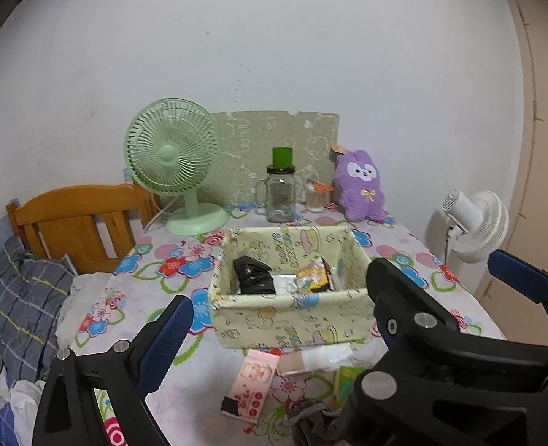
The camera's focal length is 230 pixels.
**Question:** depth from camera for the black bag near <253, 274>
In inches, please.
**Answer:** The depth is 13.0 inches.

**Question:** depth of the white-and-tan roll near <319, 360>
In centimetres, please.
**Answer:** About 24.2 centimetres.

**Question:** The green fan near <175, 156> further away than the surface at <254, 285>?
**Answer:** Yep

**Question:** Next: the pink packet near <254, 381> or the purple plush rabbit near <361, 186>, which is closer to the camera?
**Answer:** Should be the pink packet.

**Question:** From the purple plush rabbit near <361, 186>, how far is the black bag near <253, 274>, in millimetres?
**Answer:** Looks like 422 millimetres.

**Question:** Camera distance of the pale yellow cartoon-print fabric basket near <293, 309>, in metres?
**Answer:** I'd estimate 0.234 metres.

